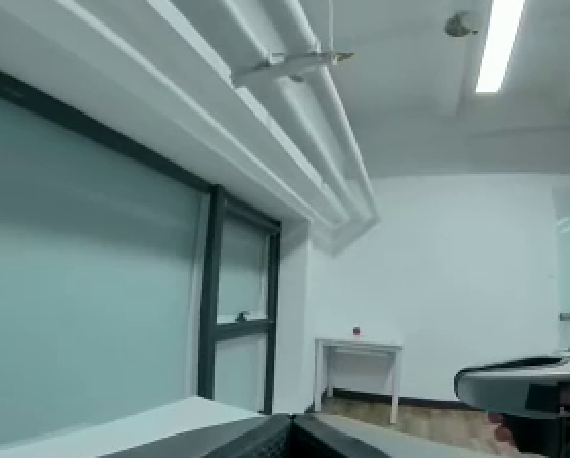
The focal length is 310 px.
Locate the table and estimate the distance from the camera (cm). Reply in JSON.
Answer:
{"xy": [74, 442], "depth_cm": 56.6}

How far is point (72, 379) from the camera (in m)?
1.012

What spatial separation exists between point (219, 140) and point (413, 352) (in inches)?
110.01

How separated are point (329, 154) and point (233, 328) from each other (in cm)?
135.9

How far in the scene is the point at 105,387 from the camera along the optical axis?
114.7cm

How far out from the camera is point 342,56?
1180 millimetres

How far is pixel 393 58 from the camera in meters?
2.694

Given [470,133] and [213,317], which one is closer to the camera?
[213,317]

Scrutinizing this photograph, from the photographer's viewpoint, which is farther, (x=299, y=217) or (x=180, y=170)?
(x=299, y=217)

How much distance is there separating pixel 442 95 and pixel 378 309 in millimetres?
2421

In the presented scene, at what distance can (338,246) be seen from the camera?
11.406 ft

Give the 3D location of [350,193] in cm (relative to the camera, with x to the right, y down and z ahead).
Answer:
(56.8, -31.7, 265.8)

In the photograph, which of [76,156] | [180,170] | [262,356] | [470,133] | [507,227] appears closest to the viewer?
[76,156]

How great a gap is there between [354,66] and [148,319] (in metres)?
2.868

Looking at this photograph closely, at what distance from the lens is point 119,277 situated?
1297 mm

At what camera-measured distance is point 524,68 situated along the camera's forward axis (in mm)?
2545

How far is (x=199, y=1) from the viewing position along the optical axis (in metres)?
0.854

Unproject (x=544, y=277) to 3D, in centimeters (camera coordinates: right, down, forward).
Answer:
(268.3, 43.4, 259.1)
